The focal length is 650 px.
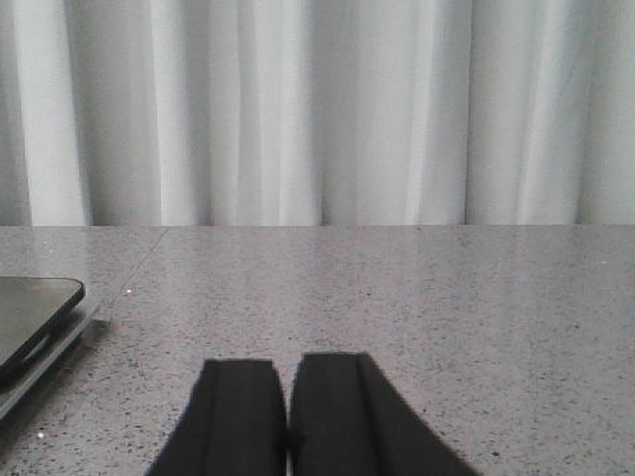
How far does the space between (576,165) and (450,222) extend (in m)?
0.14

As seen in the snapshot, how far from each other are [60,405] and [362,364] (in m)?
0.31

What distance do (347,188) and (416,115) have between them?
111 millimetres

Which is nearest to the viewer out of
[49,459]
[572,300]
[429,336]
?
[49,459]

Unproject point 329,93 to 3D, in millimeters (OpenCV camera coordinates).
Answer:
(13, -160, 719)

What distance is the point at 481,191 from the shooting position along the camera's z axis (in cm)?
74.7

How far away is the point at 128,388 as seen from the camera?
380 mm

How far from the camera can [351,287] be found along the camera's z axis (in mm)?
540

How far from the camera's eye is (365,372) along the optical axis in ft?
0.33

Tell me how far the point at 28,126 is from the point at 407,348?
51.3 centimetres

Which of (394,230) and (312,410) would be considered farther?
(394,230)

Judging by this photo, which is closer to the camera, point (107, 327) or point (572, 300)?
point (107, 327)

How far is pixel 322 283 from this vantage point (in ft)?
1.80

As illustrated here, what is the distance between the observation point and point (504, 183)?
2.435 ft

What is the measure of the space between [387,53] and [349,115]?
77 millimetres

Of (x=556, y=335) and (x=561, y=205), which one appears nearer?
(x=556, y=335)

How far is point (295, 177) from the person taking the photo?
2.397ft

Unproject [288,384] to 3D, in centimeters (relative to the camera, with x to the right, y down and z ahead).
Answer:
(-1.7, 8.6, 38.6)

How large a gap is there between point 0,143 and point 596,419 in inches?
26.69

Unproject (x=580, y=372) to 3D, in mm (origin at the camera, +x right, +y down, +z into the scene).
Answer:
(159, 81, 412)

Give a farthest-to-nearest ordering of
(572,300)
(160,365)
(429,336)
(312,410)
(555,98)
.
1. (555,98)
2. (572,300)
3. (429,336)
4. (160,365)
5. (312,410)

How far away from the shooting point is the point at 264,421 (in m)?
0.09

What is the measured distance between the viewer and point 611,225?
2.384ft
